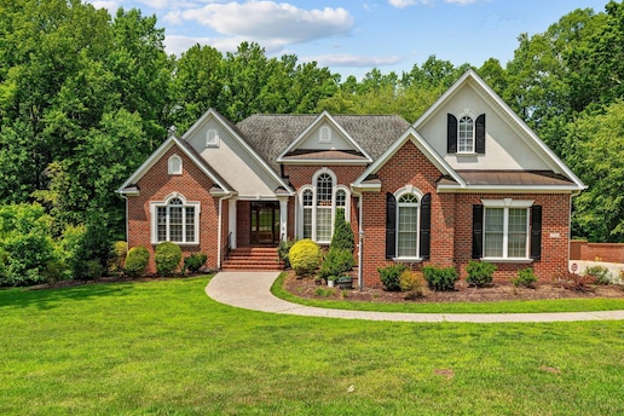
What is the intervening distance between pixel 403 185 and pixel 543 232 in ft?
18.9

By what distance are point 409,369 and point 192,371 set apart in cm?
366

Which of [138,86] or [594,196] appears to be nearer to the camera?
[594,196]

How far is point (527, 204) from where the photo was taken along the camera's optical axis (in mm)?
17111

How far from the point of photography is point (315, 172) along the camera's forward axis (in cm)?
2465

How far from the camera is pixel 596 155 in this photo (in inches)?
1052

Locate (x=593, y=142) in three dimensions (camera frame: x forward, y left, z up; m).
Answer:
(27.16, -17.13, 4.02)

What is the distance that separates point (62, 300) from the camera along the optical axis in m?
16.8

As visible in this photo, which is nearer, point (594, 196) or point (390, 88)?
point (594, 196)

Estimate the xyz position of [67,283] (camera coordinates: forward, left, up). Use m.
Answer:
(20.70, 10.62, -3.29)

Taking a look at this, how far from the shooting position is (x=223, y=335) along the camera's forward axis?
10.9 metres

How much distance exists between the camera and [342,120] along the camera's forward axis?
94.2 feet

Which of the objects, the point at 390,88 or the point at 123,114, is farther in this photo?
the point at 390,88

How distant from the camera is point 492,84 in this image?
4771 cm

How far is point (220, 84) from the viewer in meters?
41.3

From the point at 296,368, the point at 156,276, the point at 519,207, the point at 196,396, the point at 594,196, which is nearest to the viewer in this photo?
the point at 196,396

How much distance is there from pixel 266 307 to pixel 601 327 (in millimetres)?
9245

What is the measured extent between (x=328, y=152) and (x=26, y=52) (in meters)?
20.5

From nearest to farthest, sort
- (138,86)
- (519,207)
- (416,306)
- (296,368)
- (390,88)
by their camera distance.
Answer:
(296,368), (416,306), (519,207), (138,86), (390,88)

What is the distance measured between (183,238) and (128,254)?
2.66m

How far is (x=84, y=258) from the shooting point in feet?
72.1

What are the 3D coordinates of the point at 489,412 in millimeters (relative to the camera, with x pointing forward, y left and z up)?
(5797, -2283, -2639)

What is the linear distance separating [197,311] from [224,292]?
3219 millimetres
